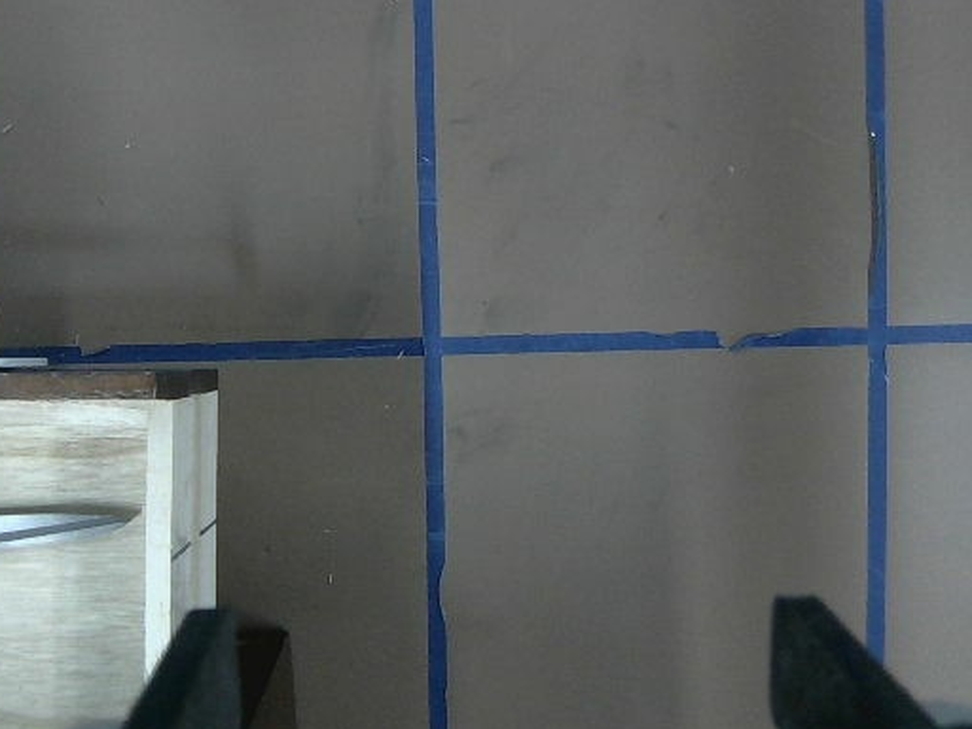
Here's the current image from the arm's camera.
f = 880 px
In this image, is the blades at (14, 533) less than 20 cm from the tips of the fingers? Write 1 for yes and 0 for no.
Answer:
0
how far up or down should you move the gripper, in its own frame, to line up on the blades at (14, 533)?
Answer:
down: 5.7 cm
